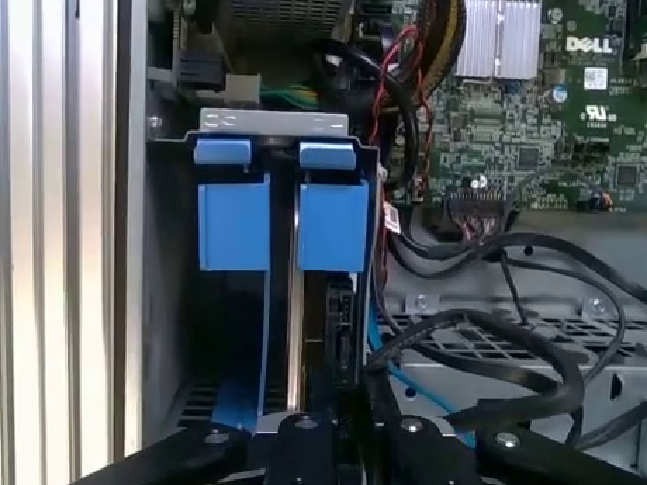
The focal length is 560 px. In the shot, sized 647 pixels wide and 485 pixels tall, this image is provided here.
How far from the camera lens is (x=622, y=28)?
305mm

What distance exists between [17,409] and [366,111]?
0.262 m

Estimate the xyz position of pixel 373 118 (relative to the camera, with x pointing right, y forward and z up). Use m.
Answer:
(0.022, 0.245, 0.055)

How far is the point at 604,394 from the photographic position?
24.5 centimetres

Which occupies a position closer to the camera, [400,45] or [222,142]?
[222,142]

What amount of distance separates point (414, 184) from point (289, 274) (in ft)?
0.474

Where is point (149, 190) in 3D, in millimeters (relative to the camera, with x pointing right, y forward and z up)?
(-49, 156, 15)

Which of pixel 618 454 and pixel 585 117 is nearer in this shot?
pixel 618 454

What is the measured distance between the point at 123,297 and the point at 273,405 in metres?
0.080

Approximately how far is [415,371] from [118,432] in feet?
0.397

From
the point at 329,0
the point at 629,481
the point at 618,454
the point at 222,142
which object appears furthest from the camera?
the point at 618,454

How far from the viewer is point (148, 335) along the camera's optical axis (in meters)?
0.171

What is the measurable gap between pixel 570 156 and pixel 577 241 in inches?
2.02

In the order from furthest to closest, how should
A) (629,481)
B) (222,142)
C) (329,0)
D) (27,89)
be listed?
1. (27,89)
2. (329,0)
3. (222,142)
4. (629,481)

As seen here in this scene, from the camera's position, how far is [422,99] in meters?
0.244

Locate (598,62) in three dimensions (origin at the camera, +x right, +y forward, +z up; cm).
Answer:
(15.2, 30.9, 10.0)

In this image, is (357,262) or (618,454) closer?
(357,262)

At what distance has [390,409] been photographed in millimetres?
122

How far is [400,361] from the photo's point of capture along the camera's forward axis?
0.769 feet

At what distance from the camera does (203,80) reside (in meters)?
0.176

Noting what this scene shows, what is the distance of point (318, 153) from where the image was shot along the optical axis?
6.39 inches

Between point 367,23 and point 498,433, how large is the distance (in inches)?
9.36

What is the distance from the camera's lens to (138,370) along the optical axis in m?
0.161
